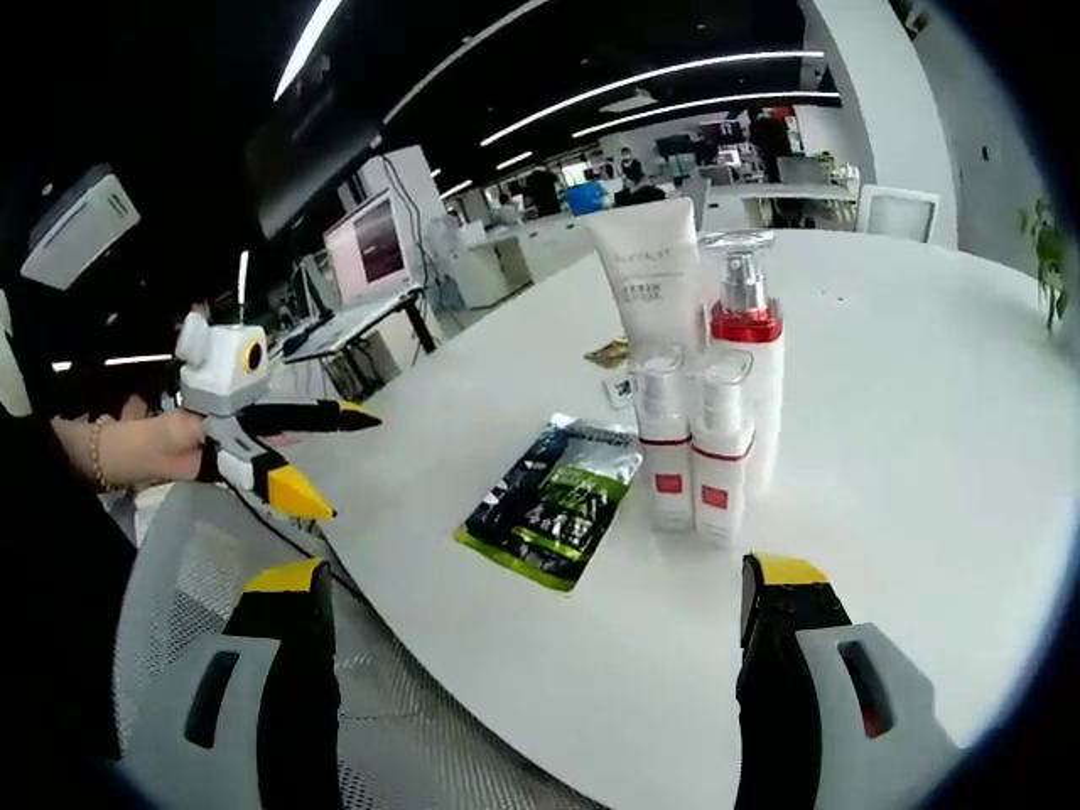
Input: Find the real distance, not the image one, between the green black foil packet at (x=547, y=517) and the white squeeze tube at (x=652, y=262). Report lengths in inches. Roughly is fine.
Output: about 7 inches
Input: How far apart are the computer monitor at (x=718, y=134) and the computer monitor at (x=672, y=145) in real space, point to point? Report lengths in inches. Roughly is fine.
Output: about 29 inches
